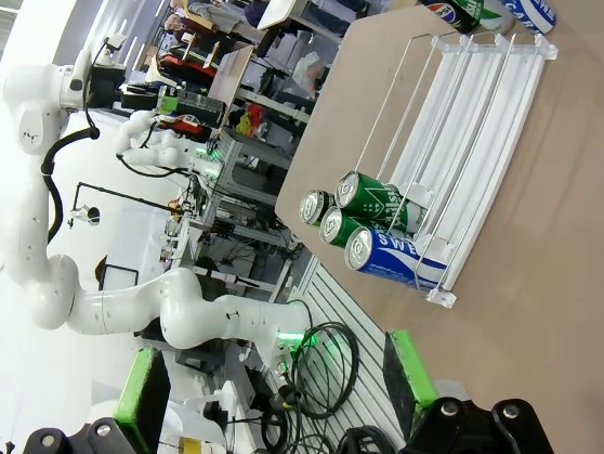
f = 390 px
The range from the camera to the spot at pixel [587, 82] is 36.1 cm.
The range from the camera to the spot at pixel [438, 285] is 48.4 cm.
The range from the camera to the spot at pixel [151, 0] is 403.6 cm.
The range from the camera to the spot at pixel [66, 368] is 248.7 cm.
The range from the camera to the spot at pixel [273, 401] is 106.0 cm.
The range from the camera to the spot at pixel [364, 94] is 83.5 cm.
